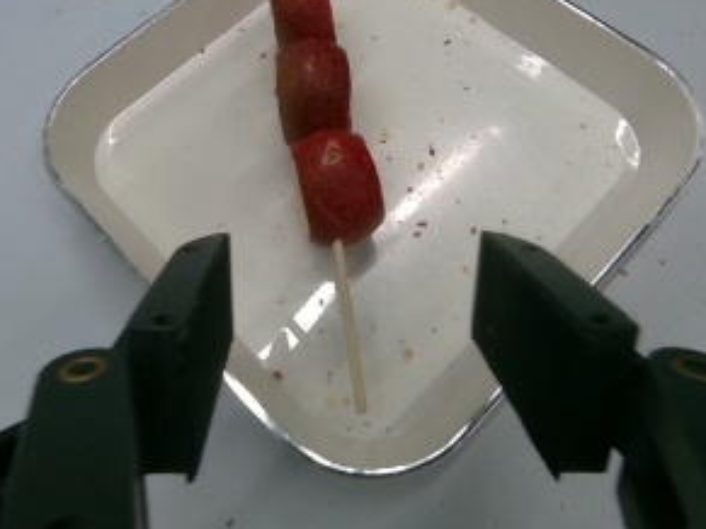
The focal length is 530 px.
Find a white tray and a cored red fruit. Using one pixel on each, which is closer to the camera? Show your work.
White tray: pixel (527, 122), depth ≈ 16.5 cm
Cored red fruit: pixel (338, 183), depth ≈ 13.5 cm
Comparison: 13.5 < 16.5
Answer: cored red fruit
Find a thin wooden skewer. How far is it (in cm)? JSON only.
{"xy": [338, 248], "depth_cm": 14.2}
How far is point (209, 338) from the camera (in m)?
0.083
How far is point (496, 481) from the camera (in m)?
0.131
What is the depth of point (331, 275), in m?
0.150
